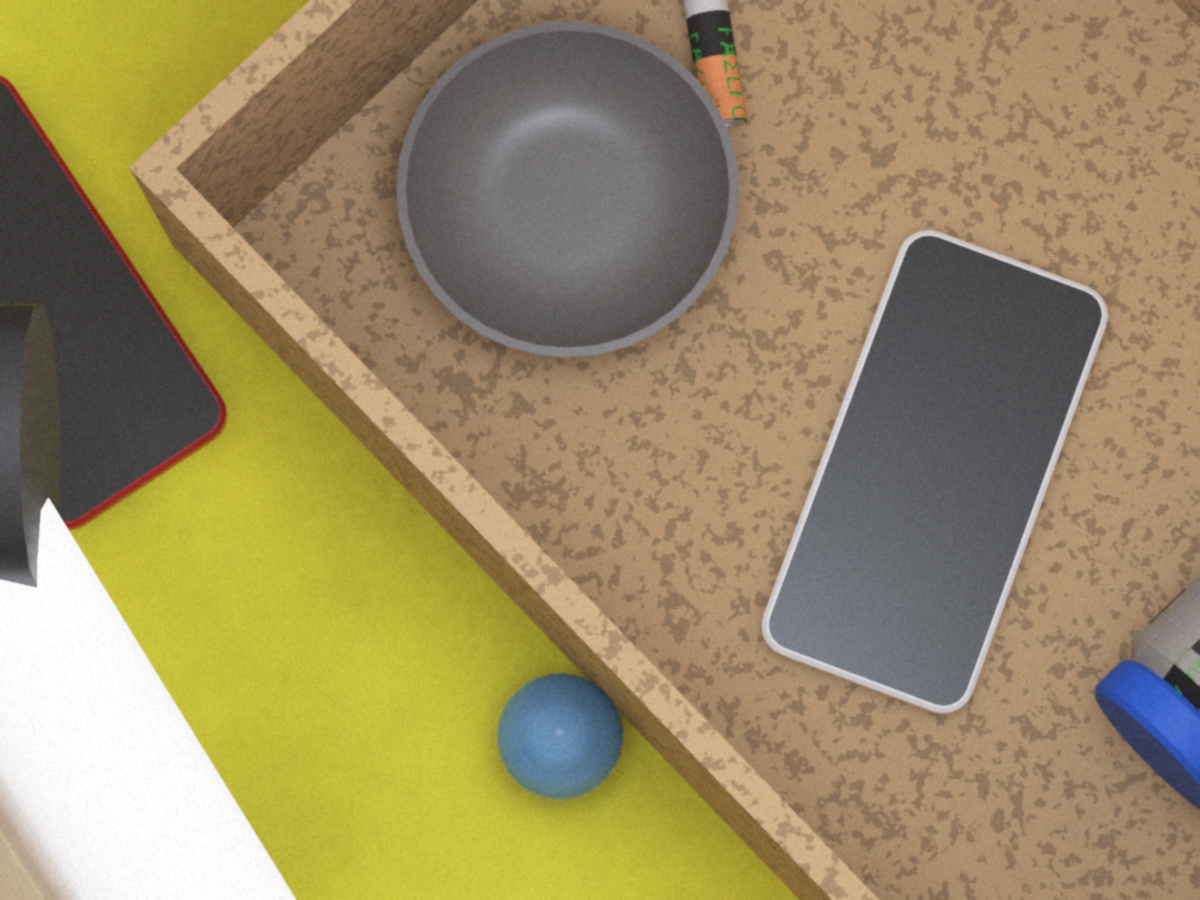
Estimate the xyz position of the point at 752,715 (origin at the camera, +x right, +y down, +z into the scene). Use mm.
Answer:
(48, 84, 1263)

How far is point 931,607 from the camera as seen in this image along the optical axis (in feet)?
4.134

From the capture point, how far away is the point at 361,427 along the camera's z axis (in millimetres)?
1220

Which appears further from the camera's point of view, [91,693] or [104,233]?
[104,233]

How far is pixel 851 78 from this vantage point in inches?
50.91

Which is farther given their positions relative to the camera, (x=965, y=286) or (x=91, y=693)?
(x=965, y=286)

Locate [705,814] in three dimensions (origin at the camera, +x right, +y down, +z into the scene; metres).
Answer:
(0.033, 0.116, 1.262)

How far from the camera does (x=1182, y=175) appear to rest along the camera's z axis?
1288 mm

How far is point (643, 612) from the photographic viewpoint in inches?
49.93

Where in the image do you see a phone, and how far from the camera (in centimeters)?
(934,472), 126.6 centimeters

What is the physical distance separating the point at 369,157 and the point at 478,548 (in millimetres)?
152

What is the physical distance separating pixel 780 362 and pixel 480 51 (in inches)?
5.45

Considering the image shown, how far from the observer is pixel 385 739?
126.6 cm

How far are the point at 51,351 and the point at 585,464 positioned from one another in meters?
0.429

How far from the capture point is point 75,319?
127.7 centimetres

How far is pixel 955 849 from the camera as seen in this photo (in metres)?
1.257

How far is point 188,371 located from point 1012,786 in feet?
0.964

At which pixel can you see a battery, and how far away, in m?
(716, 57), 1.279 m
